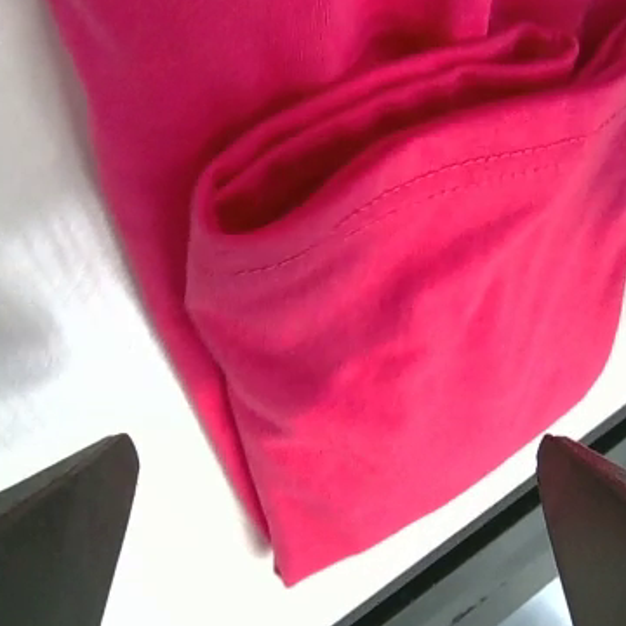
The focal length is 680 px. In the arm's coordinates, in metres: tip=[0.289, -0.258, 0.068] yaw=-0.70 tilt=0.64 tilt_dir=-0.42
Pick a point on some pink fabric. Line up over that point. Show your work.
Pink fabric: pixel (374, 150)
Going straight down, the gripper lands at: (265, 377)
Error right in the image ~ 0.027 m
Error up in the image ~ 0.053 m
Image right, in the arm's axes = (cos(yaw), sin(yaw)) = (cos(-0.70), sin(-0.70)) = (0.765, -0.644)
Image up, in the arm's axes = (-sin(yaw), cos(yaw)) = (0.644, 0.765)
Move = error right * image right + error up * image up = 0.027 * (0.765, -0.644) + 0.053 * (0.644, 0.765) = (0.055, 0.023) m
Target = tip + move = (0.289, -0.258) + (0.055, 0.023) = (0.344, -0.235) m
Length of the move = sqrt(0.055**2 + 0.023**2) = 0.060 m
Already lined up (within 0.02 m)? 0.060 >= 0.02, so no
